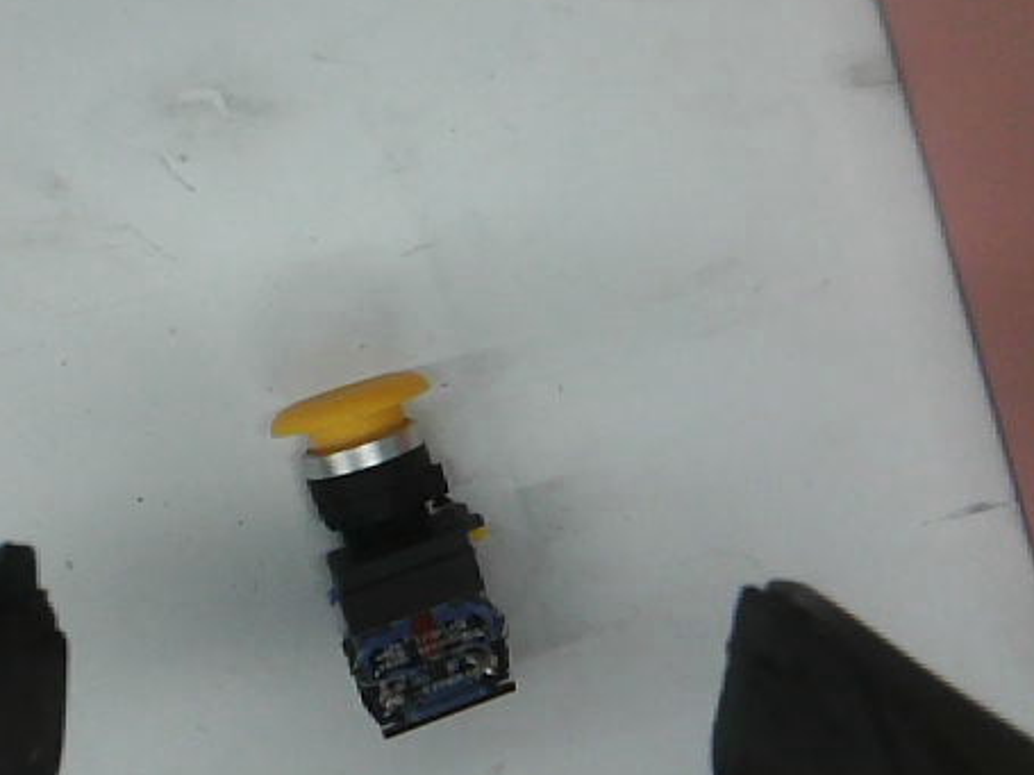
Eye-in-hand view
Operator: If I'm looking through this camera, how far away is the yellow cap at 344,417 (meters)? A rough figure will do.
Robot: 0.25
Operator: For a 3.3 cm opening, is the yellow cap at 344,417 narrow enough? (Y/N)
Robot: Y
